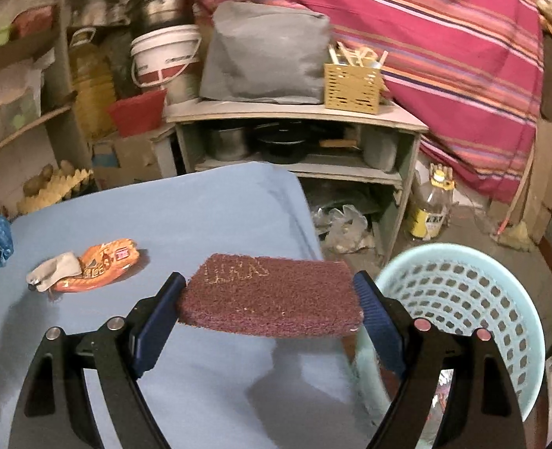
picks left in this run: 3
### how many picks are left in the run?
There are 3 picks left.

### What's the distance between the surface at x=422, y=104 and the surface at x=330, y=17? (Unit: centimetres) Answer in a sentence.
It comes to 51.0 cm.

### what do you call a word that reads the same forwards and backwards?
It's called a palindrome.

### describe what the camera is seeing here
A gripper holds a reddish-brown block-like object over a cloth-covered table in a cluttered kitchen or storage area, with a plastic basket on the right and shelves behind.

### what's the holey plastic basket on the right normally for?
Baskets like that are normally used for holding or carrying things such as laundry.

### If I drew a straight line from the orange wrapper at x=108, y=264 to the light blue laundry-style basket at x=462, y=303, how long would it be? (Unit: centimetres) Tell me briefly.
Straight line: 49.0 cm.

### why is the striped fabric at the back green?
It's not green, it's mostly pinkish red.

